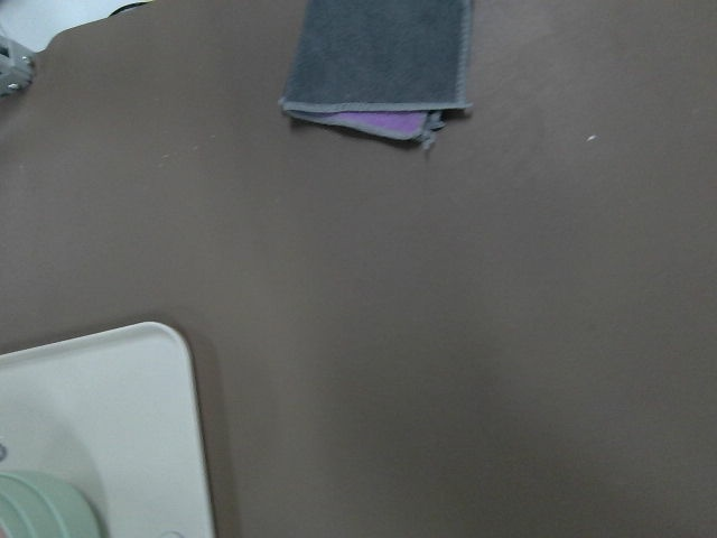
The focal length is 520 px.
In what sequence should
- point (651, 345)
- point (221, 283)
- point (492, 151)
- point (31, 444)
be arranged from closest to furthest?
point (651, 345) < point (492, 151) < point (221, 283) < point (31, 444)

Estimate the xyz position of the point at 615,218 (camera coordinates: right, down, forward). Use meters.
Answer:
(0.163, -0.031, 0.330)

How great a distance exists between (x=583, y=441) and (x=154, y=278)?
0.330 metres

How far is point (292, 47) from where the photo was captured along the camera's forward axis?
396 mm

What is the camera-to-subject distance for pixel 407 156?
368 millimetres

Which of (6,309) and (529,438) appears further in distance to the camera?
(6,309)

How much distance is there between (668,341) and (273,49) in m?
0.343

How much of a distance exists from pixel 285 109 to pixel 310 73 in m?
0.033

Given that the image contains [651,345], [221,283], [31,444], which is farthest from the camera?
[31,444]

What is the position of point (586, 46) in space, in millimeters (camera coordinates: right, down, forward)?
(150, -146, 343)

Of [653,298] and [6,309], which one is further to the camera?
[6,309]

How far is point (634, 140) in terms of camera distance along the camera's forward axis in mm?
331

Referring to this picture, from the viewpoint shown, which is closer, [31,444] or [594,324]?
[594,324]

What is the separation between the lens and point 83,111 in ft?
1.446

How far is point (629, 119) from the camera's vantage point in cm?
33.3

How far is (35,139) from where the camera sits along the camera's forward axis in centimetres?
45.1

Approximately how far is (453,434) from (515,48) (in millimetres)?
265

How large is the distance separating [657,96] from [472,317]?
0.184 m

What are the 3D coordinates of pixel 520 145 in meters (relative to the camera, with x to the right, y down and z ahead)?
(0.108, -0.082, 0.349)

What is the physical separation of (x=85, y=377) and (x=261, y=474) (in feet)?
0.551

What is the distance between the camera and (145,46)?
42.9cm

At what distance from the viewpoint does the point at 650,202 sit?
0.326m

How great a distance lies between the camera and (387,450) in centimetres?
35.4
